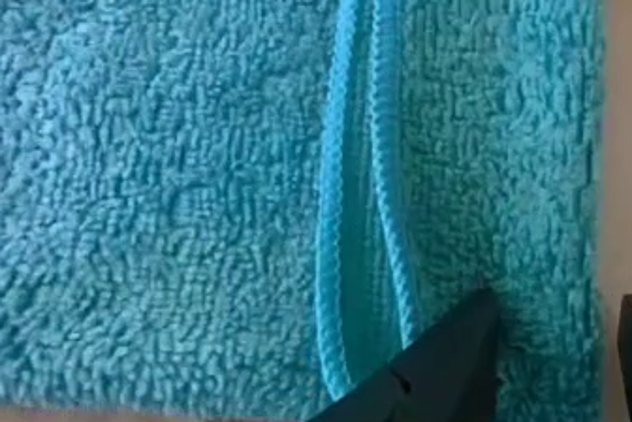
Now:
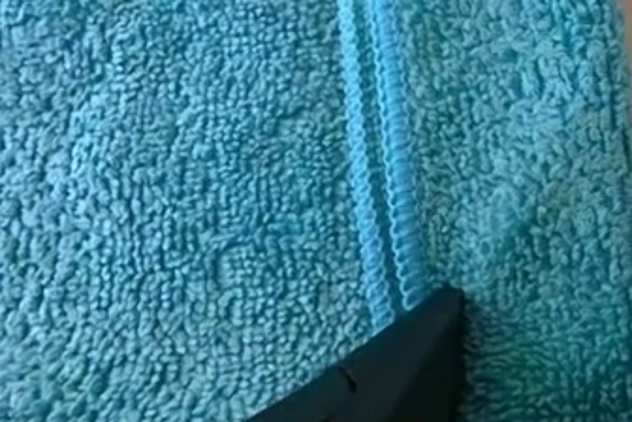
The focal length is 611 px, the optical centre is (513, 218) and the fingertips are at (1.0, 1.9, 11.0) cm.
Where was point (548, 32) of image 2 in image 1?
[533, 54]
